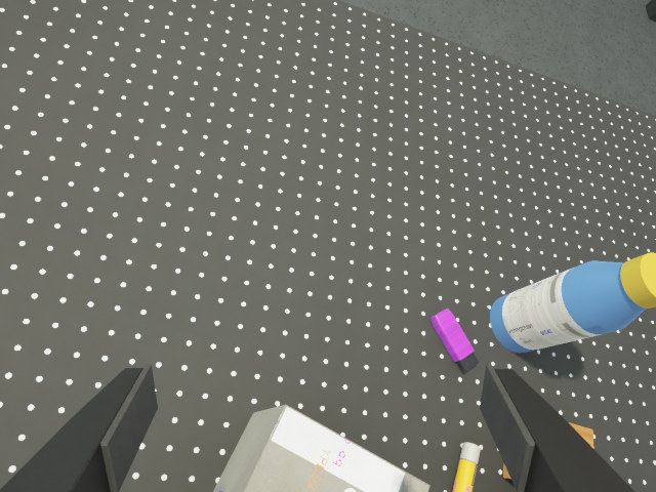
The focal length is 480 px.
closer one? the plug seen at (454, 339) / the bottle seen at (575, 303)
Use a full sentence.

Between the bottle seen at (575, 303) and the plug seen at (454, 339), the nearer to the camera turns out to be the bottle.

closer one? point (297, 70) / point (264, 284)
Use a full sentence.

Between point (264, 284) and point (297, 70), the nearer to the camera turns out to be point (264, 284).

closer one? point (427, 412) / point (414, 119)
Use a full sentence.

Between point (414, 119) and point (427, 412), the nearer to the camera turns out to be point (427, 412).

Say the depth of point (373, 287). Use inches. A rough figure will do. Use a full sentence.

From the lens, point (373, 287) is about 14 inches away.

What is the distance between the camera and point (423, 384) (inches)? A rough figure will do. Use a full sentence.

The camera is separated from point (423, 384) by 13 inches.

